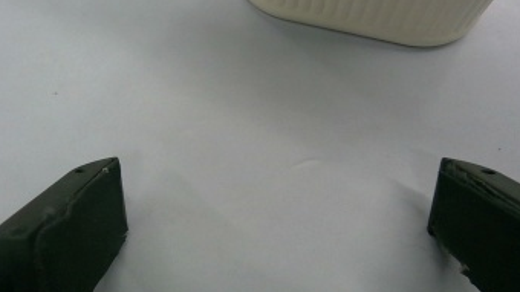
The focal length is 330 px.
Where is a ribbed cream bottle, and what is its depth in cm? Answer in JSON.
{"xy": [373, 5], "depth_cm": 11.5}
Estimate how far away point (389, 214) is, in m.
0.099
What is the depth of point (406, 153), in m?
0.108
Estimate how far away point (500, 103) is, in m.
0.117
